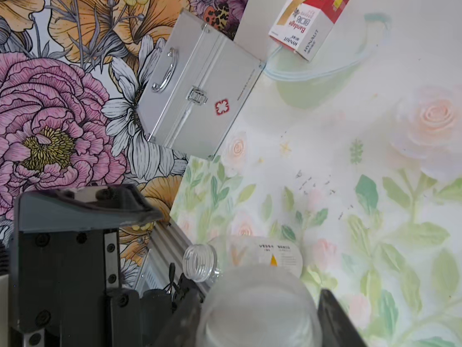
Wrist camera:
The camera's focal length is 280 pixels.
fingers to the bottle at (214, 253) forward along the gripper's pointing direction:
181 millimetres
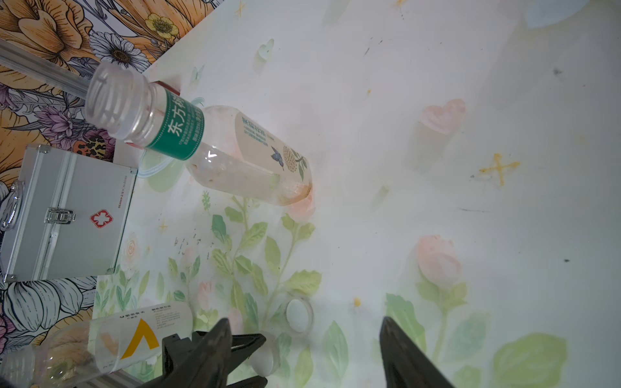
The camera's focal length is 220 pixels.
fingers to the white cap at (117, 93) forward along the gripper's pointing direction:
68 millimetres
